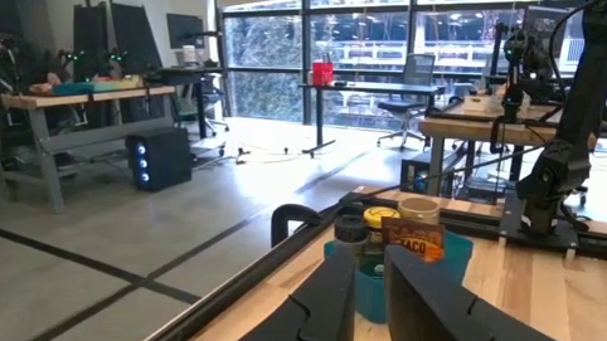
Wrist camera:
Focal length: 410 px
Prompt: The spot at (357, 223) vs the spot at (74, 126), which is nearer the lens?
Response: the spot at (357, 223)

Prompt: From the camera, how far is the spot at (3, 6)?
Response: 14.3 feet

Prompt: With the spot at (0, 3) as zero, what's the depth of the spot at (159, 5)?
Response: 2.8 feet

Prompt: How far into the scene is the spot at (299, 45), counting from the camera?
Response: 17.8 feet

Prompt: Give the depth of the spot at (369, 146) relative to the camera.
Response: 16.8 feet

Prompt: Please give distance of the spot at (159, 5) from the spot at (74, 126).
Response: 7.7 feet

